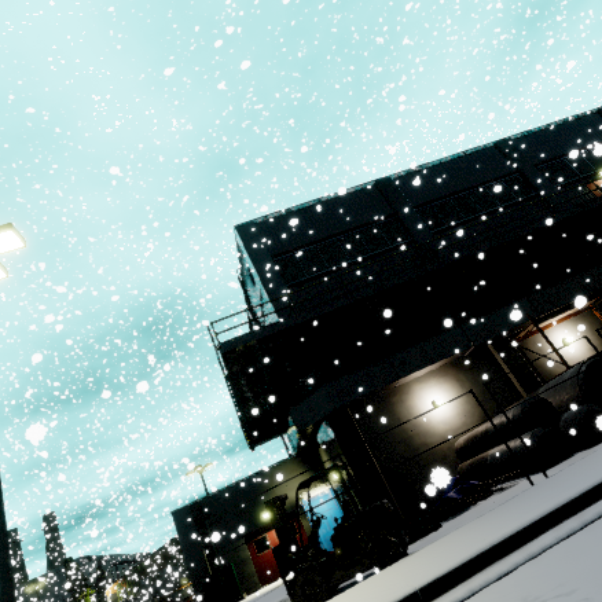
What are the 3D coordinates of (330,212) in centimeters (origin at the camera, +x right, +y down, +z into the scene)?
(155, -461, 2288)

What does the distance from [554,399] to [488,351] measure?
226 inches

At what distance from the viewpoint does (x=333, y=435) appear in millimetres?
17353

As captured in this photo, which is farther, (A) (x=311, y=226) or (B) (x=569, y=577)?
(A) (x=311, y=226)

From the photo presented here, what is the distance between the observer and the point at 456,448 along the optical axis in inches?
662

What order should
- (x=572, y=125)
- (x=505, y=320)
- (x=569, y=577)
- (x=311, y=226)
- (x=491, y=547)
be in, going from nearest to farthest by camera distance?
(x=569, y=577) → (x=491, y=547) → (x=505, y=320) → (x=311, y=226) → (x=572, y=125)

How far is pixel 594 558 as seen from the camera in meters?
4.20

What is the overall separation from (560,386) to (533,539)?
9.41 metres

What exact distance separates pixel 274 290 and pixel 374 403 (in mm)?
6693

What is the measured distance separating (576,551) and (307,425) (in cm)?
1307

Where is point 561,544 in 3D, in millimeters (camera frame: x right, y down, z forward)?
(3062, 2864, 5134)

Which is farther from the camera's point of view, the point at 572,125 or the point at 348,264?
the point at 572,125

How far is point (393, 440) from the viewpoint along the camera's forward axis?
17.3 m

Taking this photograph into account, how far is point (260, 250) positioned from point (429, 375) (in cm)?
967

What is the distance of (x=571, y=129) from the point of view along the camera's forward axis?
2671cm

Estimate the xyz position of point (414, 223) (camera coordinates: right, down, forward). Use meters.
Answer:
(5.81, -3.96, 22.46)

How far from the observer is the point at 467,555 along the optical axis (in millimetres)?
5495

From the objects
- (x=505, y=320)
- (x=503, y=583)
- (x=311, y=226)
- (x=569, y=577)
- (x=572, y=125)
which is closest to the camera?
(x=569, y=577)

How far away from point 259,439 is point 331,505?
9.95 metres

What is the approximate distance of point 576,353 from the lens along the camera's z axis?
1945 cm

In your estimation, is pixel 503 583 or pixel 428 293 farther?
pixel 428 293

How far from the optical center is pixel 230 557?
72.5ft

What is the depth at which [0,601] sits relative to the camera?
7.15m
